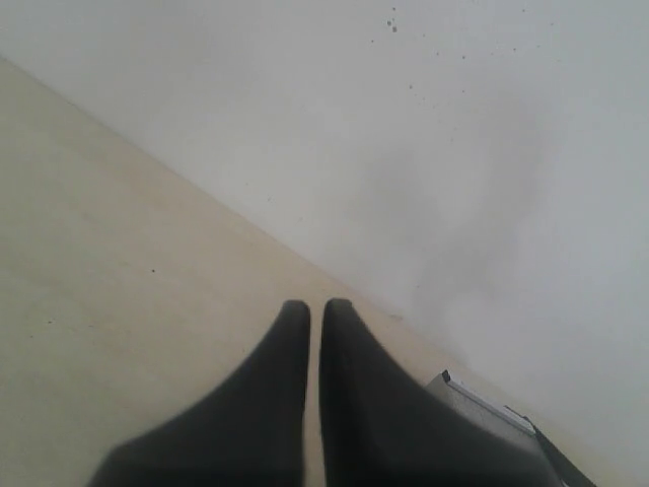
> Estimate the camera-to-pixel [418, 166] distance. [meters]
0.644m
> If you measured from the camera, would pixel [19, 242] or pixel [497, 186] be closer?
pixel [19, 242]
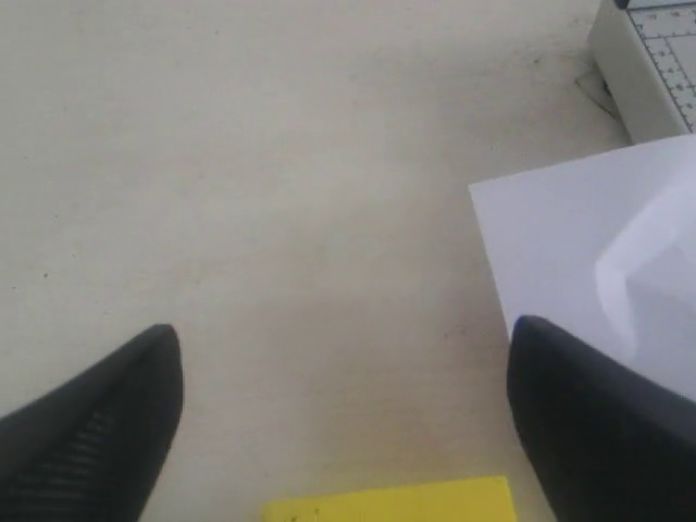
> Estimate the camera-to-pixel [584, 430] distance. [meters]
0.082m
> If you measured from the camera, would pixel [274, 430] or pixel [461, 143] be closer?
pixel [274, 430]
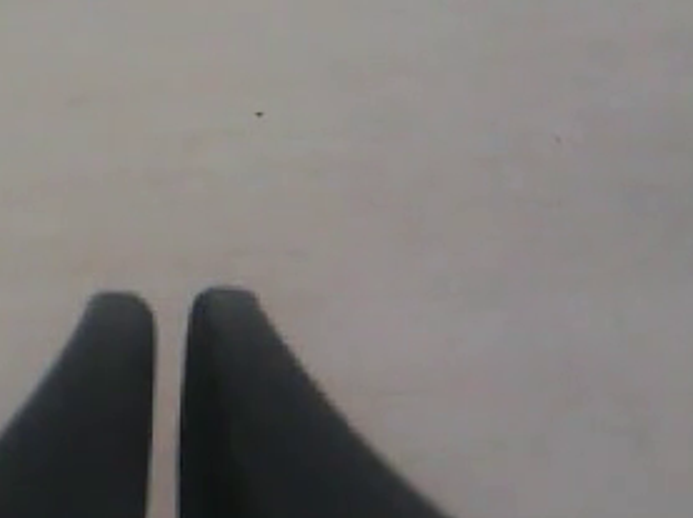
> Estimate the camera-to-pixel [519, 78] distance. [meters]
0.500m
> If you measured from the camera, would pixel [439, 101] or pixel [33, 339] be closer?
pixel [33, 339]
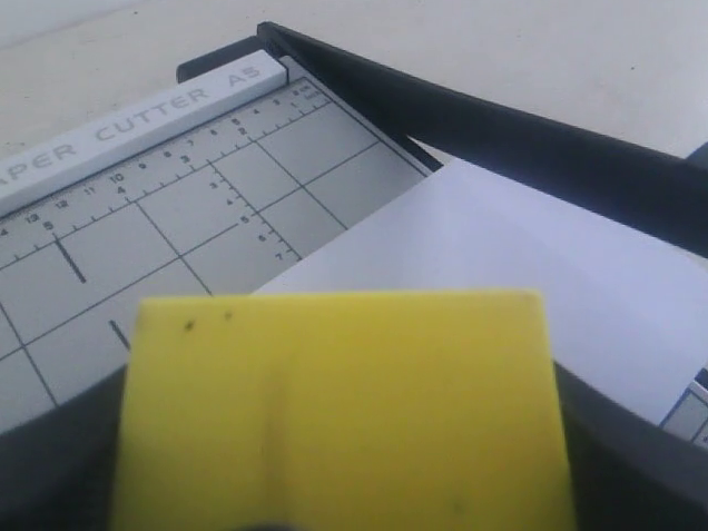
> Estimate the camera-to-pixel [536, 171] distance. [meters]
0.176m
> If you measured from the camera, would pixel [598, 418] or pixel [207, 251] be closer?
pixel [598, 418]
